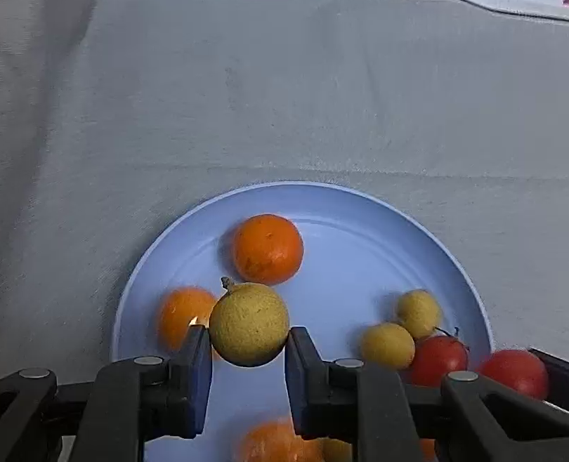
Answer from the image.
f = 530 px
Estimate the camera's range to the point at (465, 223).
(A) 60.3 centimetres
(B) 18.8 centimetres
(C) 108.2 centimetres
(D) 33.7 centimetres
(D)
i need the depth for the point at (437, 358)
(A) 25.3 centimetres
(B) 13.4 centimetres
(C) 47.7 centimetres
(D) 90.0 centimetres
(A)
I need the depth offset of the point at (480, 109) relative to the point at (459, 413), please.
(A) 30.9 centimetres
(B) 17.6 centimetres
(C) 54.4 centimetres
(A)
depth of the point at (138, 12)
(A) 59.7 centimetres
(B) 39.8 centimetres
(B)
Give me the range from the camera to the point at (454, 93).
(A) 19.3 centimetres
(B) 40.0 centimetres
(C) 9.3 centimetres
(B)
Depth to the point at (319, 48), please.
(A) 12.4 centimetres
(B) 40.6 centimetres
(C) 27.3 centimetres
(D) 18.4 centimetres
(B)
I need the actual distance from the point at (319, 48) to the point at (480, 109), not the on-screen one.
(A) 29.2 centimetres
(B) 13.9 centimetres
(B)
